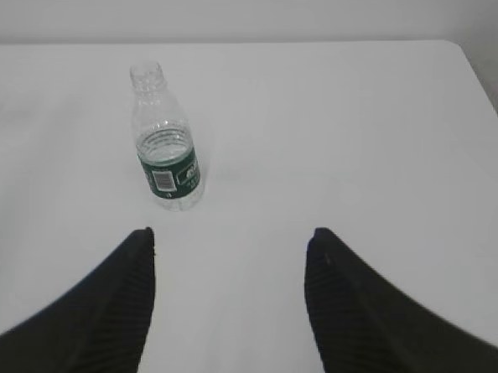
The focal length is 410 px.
What's the left-right separation from the fingertips to the bottle located at 161,132? Use millimetres. Leave out the unit. Use signs: + is right.
-58
How far forward of the tool tip is the bottle located at 161,132, along the tool axis? Use millimetres. Leave out the unit.
264
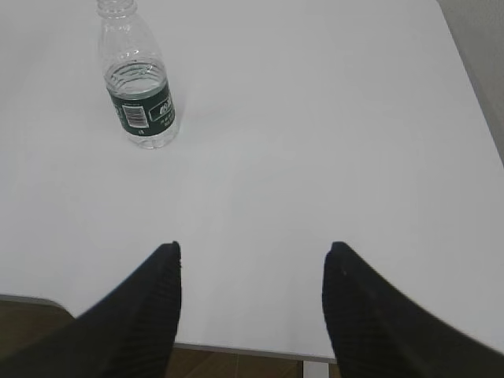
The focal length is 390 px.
What's the left-right separation from the fingertips to the bottle located at 134,68? Use millimetres. Leave out the unit. Use signs: + is right.
-97
How far forward of the tool tip is the bottle located at 134,68, along the tool axis? Use millimetres. Leave out the unit.
252
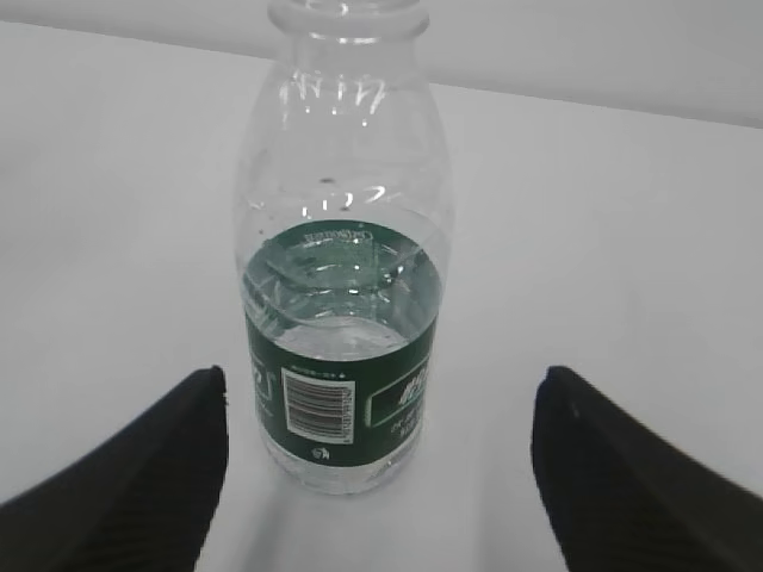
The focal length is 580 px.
What's the left-right separation from the fingertips to the bottle located at 342,201? Use millimetres. Leave out the unit. Count right as positive.
-16
How far forward of the tool tip is the bottle located at 342,201, along the tool axis? Use millimetres. Leave out the unit.
217
